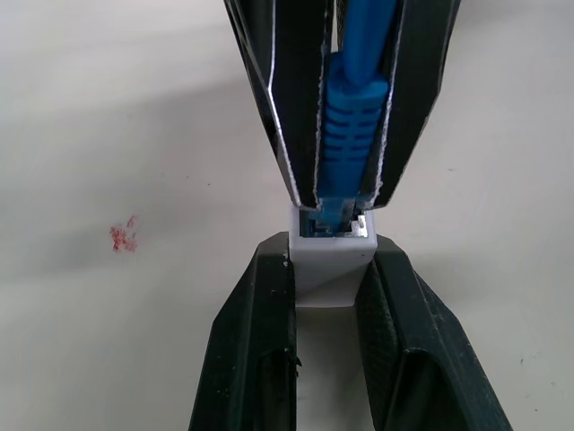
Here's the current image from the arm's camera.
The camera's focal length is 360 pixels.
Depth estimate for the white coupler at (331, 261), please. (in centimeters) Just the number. 7.7
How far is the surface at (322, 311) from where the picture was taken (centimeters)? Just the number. 9.2
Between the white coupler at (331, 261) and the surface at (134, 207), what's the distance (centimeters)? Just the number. 7.3
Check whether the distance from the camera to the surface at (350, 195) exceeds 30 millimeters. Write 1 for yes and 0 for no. 1
